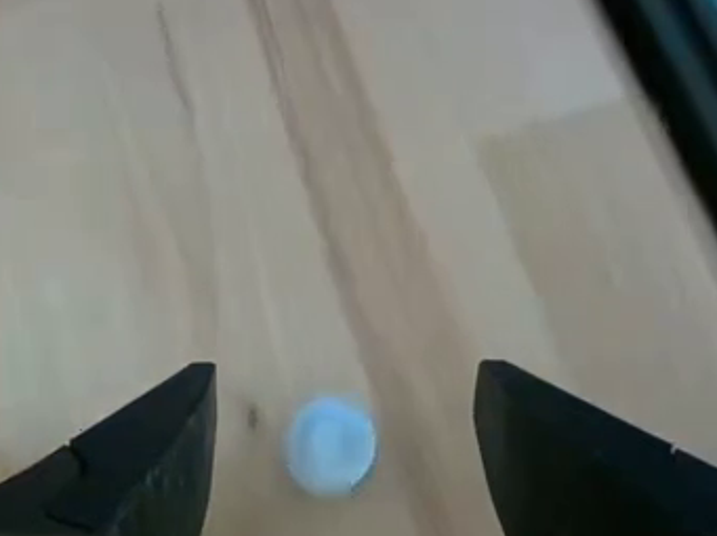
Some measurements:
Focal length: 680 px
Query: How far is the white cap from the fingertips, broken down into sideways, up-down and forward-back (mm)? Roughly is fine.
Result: 2 mm to the left, then 13 mm down, then 11 mm forward
